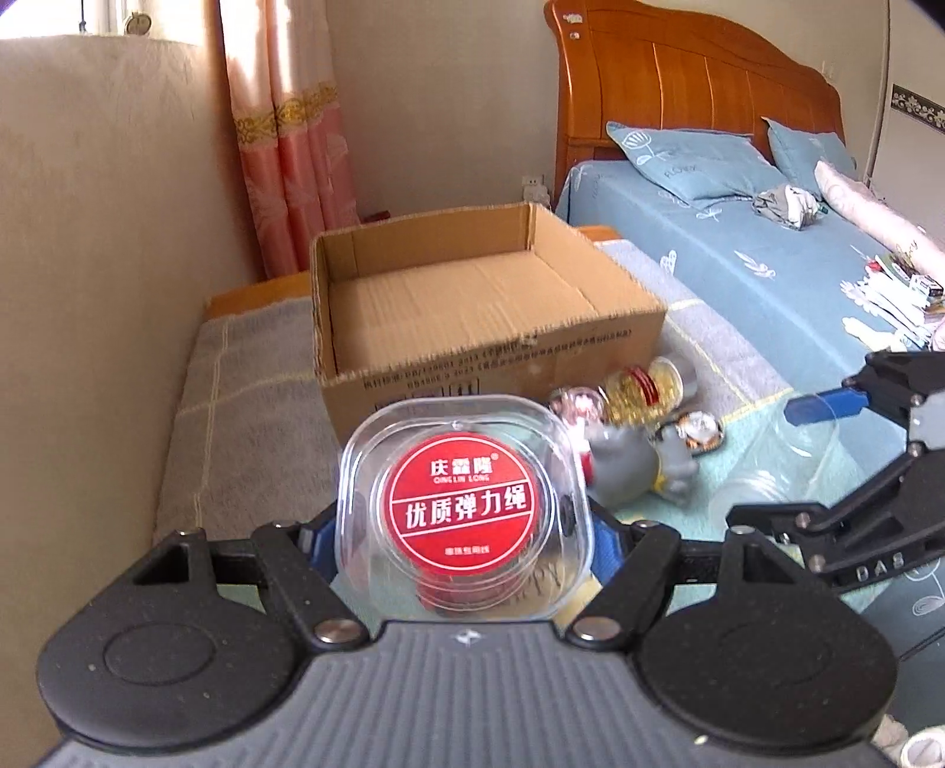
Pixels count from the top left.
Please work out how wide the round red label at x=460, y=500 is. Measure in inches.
1.7 in.
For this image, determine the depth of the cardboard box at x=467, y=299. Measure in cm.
42.6 cm.
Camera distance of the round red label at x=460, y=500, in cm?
11.9 cm.
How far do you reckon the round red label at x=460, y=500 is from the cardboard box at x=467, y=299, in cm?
33.1 cm.
